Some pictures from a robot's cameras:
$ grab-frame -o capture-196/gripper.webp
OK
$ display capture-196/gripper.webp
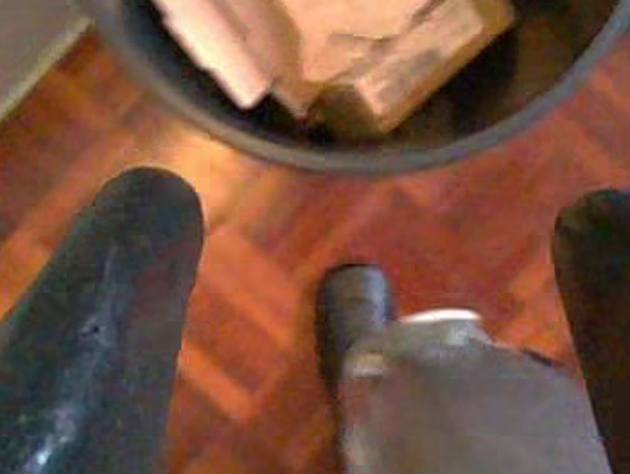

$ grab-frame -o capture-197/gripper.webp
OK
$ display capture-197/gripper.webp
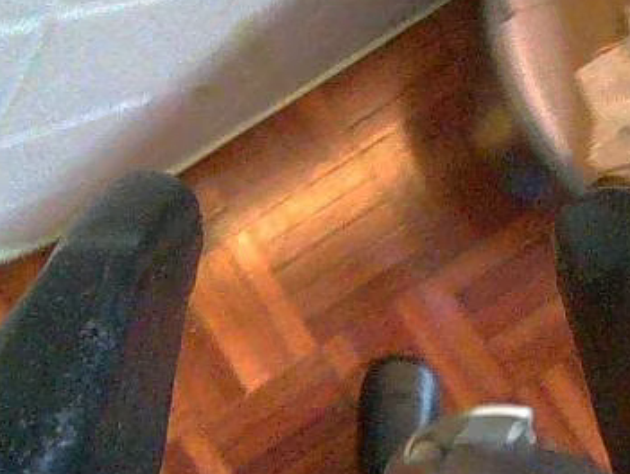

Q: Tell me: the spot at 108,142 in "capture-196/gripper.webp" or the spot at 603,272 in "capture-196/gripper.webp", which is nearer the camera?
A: The spot at 603,272 in "capture-196/gripper.webp".
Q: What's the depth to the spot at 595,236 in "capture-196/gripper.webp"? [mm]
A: About 91 mm.
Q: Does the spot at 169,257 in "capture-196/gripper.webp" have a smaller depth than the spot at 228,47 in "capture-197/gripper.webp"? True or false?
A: True.
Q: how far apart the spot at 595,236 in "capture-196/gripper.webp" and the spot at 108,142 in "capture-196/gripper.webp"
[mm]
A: About 606 mm.
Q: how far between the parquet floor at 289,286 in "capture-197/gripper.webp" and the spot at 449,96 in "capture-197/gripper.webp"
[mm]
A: About 225 mm.
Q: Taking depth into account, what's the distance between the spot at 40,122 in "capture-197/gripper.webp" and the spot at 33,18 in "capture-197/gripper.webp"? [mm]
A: About 109 mm.
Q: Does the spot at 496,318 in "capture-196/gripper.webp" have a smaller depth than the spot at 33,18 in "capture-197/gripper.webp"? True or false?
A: False.
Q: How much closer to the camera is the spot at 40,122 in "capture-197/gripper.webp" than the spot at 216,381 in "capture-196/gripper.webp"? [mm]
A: 259 mm.
